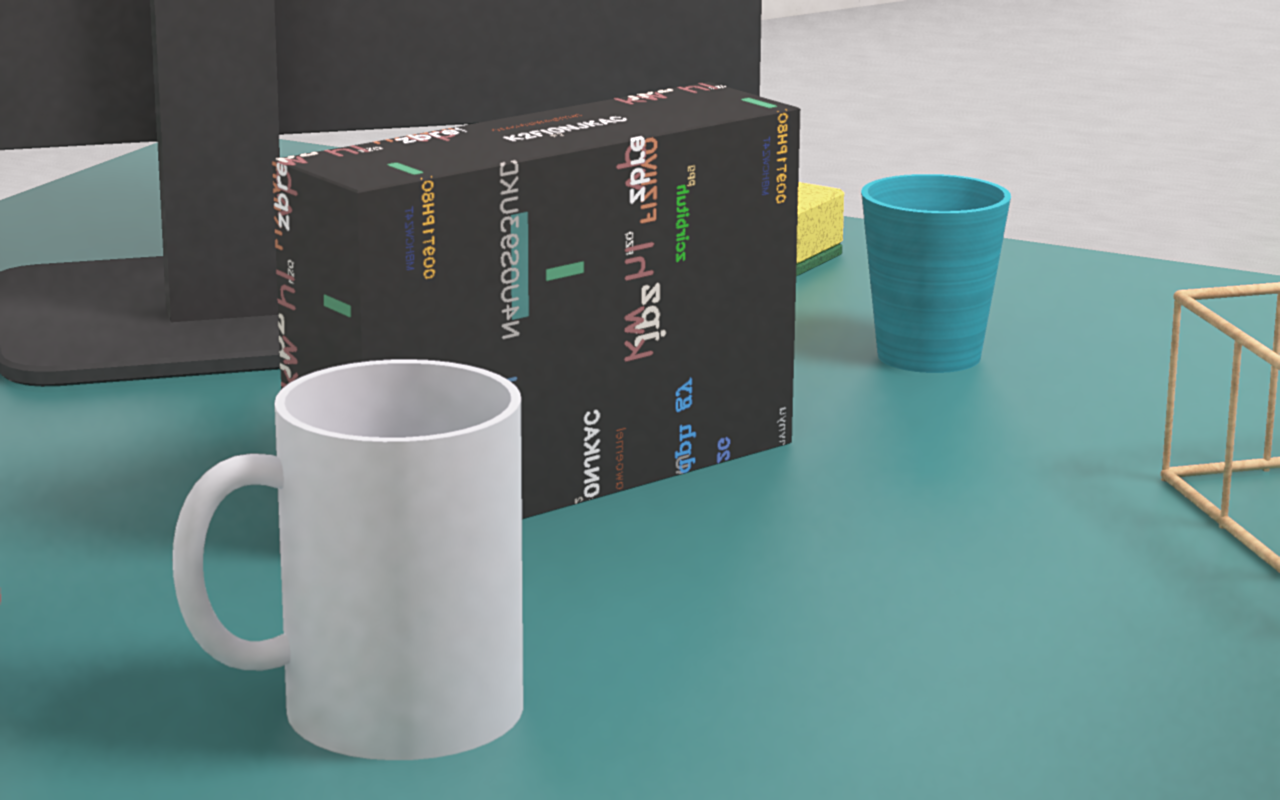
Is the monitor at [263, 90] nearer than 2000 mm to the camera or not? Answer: yes
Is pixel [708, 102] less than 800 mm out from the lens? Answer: no
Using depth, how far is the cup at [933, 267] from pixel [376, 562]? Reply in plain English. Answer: Close to 451 mm.
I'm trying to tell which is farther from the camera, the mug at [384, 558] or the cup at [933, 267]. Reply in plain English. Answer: The cup, I'd say.
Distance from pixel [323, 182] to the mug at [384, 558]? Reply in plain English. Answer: Just about 203 mm.
